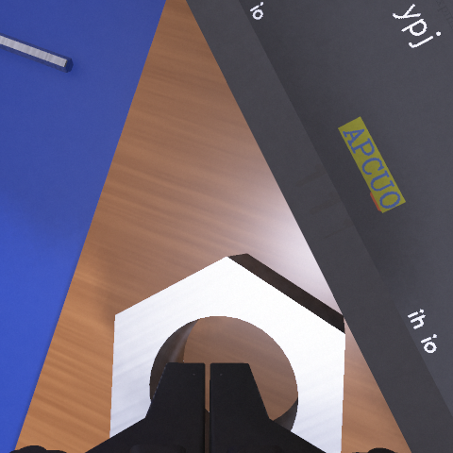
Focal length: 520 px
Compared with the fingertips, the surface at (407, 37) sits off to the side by 0.037 m right.
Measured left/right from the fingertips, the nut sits 0.007 m right.
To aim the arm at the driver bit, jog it 0.045 m left and 0.052 m up.
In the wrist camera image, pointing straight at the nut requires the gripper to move up.
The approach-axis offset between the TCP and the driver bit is 0.057 m.
